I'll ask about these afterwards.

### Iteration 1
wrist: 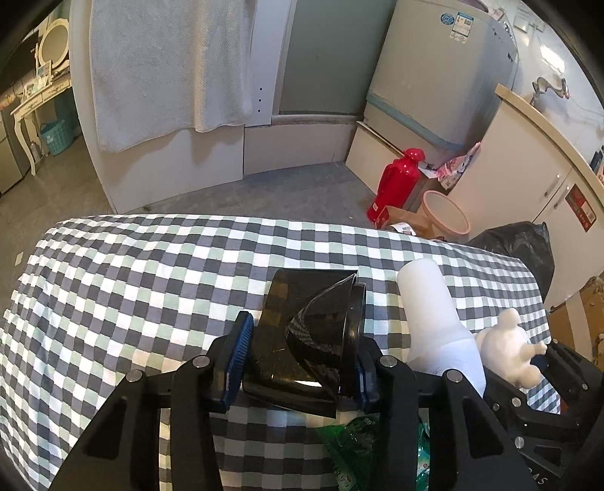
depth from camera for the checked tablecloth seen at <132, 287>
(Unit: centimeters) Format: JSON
{"result_cm": 12.3}

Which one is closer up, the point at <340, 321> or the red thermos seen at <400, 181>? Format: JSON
{"result": "point at <340, 321>"}

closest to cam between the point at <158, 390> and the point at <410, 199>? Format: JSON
{"result": "point at <158, 390>"}


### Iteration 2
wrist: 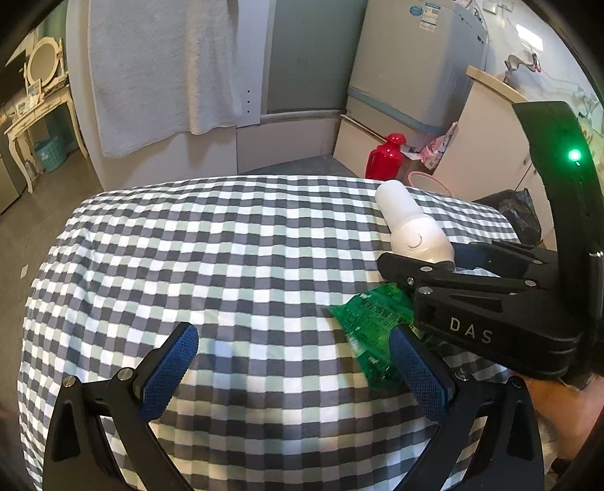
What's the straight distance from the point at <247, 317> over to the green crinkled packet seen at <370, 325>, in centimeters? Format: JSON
{"result_cm": 7.4}

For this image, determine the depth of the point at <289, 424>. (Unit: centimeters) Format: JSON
{"result_cm": 10.3}

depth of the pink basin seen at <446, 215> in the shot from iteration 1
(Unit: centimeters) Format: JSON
{"result_cm": 79.8}


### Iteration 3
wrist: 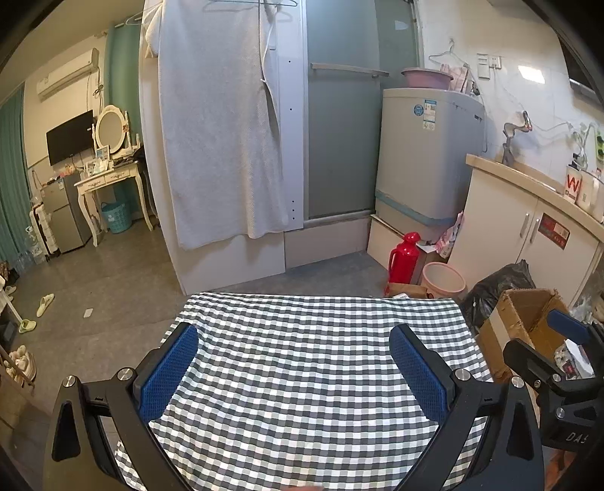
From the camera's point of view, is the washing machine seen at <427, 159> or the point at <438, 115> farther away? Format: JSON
{"result": "washing machine seen at <427, 159>"}

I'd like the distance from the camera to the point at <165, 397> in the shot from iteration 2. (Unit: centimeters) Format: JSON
{"result_cm": 6.9}

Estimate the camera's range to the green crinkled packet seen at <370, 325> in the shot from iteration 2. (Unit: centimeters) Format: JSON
{"result_cm": 12.7}

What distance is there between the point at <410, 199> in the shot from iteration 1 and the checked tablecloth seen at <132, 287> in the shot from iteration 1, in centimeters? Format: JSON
{"result_cm": 97.3}

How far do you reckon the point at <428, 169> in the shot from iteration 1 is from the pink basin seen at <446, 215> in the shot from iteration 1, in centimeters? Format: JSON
{"result_cm": 21.1}

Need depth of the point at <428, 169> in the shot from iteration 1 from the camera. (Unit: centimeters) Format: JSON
{"result_cm": 81.2}

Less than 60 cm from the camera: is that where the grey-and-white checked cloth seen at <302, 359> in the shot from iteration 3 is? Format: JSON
{"result": true}

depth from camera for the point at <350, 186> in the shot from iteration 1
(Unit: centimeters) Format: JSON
{"result_cm": 110.3}

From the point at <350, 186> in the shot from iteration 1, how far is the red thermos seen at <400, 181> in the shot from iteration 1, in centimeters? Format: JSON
{"result_cm": 36.0}

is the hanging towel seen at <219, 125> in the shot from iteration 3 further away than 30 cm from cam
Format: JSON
{"result": true}

